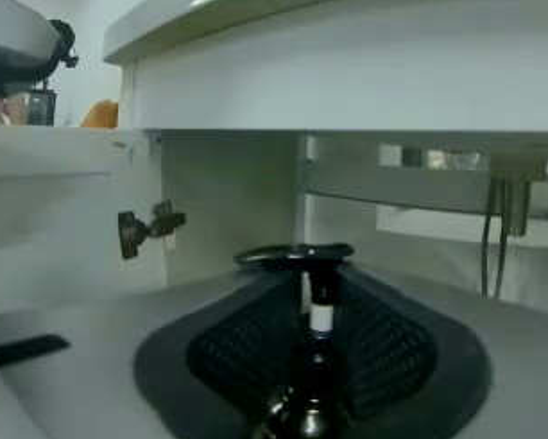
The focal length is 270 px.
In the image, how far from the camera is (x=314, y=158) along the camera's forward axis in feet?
2.150

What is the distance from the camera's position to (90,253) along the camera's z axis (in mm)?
309

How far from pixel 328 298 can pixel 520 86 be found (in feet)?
0.442

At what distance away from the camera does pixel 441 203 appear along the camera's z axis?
0.483m

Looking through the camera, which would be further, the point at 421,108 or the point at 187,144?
the point at 187,144

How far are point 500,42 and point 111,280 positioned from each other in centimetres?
43.6

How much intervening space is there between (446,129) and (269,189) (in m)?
0.484

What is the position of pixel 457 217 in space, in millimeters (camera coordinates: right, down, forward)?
(398, 18, 523)

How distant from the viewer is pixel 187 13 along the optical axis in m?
0.172

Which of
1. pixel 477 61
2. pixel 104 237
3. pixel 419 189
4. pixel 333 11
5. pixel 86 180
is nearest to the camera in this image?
pixel 477 61

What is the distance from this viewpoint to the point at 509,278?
1.541ft

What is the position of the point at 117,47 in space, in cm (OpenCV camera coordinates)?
(-19.7, -18.5, 26.1)

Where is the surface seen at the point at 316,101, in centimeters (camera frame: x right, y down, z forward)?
(2.6, -7.4, 15.8)

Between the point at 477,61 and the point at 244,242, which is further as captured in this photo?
the point at 244,242

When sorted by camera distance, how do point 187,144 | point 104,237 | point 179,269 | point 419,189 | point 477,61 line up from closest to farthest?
1. point 477,61
2. point 104,237
3. point 187,144
4. point 179,269
5. point 419,189

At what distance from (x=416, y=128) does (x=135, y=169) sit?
319 millimetres

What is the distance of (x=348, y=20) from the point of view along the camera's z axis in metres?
0.129

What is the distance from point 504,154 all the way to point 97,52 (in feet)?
8.428

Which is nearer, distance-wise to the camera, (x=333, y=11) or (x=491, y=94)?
(x=491, y=94)

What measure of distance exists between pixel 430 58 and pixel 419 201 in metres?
0.460

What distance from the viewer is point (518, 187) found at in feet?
0.856

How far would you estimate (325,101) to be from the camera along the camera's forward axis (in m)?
0.154

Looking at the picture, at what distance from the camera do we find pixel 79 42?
2.140 m
